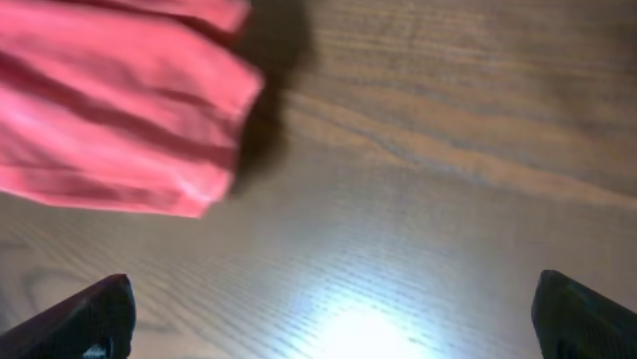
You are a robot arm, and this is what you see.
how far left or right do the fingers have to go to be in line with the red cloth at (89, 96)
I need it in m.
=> 0.154 meters left
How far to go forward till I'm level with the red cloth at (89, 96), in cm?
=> Approx. 18.2 centimeters
